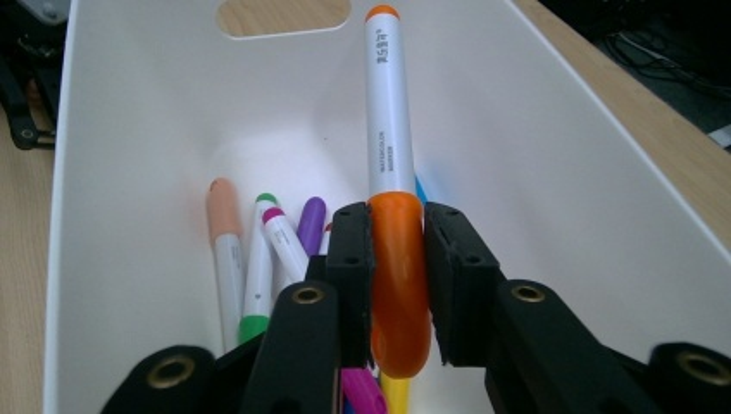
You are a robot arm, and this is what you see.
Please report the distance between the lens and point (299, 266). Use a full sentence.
Measured from the camera, point (299, 266) is 217 mm away.

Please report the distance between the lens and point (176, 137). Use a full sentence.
Measured from the camera, point (176, 137) is 229 mm away.

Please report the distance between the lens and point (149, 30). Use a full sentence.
Measured from the camera, point (149, 30) is 196 mm away.

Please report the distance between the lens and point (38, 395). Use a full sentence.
Measured from the camera, point (38, 395) is 197 mm away.

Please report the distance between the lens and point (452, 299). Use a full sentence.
Measured from the camera, point (452, 299) is 76 mm away.

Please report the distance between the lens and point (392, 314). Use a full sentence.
Measured from the camera, point (392, 314) is 91 mm away.

